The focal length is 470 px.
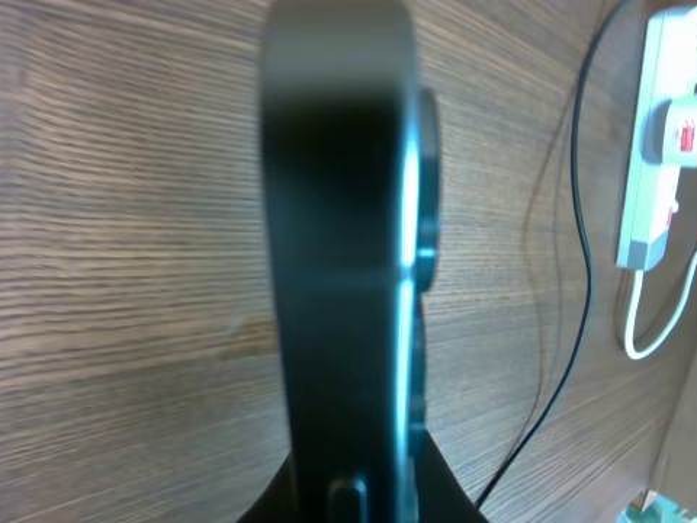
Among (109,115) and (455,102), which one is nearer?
(109,115)

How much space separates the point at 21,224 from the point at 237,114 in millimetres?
71

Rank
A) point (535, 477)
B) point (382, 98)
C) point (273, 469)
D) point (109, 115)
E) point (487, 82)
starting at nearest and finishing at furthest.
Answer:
point (382, 98), point (109, 115), point (273, 469), point (487, 82), point (535, 477)

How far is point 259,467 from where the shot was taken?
207 mm

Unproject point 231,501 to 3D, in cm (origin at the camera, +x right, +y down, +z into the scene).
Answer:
(-5.0, 10.3, 20.2)

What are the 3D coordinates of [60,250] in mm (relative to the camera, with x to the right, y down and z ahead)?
(-82, -3, 137)

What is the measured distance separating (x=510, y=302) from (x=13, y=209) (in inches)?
10.60

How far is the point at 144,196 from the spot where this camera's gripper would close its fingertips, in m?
0.100

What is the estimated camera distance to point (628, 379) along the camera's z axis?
53.2 centimetres

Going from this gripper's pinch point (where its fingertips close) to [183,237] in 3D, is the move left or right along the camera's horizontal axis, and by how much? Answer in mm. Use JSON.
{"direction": "left", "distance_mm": 58}

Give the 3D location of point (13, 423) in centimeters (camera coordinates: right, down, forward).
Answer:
(-9.8, 4.8, 14.2)

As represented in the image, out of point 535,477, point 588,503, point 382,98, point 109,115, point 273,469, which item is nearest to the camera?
point 382,98

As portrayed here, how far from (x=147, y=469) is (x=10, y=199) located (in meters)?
0.104

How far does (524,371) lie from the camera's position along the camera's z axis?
34.9 cm

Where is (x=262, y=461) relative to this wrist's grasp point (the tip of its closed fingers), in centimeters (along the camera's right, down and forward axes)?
(-4.1, 5.3, 11.2)

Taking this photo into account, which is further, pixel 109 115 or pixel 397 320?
pixel 109 115

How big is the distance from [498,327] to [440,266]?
0.287ft

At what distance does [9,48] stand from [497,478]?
39.6cm

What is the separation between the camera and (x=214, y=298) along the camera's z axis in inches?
6.76

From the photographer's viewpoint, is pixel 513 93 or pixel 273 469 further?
pixel 513 93

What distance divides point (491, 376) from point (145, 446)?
225mm

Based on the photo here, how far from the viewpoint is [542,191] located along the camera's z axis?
0.969 feet

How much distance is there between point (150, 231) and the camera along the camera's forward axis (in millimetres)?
152

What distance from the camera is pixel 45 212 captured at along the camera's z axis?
13.3 centimetres

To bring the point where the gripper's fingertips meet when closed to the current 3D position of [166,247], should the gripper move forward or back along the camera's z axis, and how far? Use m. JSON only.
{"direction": "forward", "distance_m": 0.061}

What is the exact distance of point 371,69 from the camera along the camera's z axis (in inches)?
1.69

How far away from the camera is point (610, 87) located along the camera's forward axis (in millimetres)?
316
